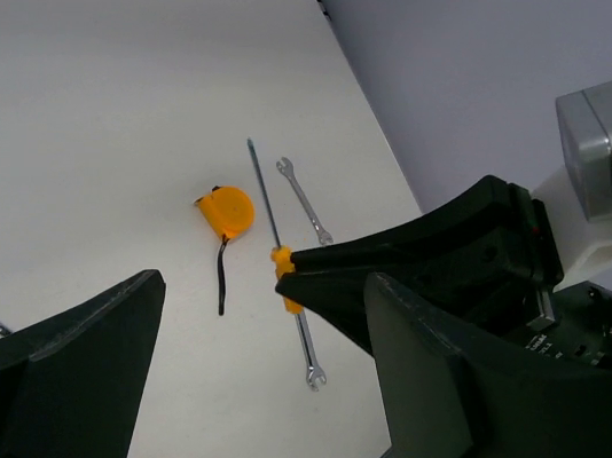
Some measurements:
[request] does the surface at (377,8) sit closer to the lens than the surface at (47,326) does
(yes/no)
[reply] No.
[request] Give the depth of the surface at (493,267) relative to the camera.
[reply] About 0.185 metres.
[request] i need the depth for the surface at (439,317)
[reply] About 0.101 metres.
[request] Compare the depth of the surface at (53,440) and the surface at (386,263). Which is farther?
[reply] The surface at (386,263).
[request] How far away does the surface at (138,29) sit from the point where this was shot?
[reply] About 0.535 metres.
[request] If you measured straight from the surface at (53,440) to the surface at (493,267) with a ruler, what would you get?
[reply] About 0.164 metres.
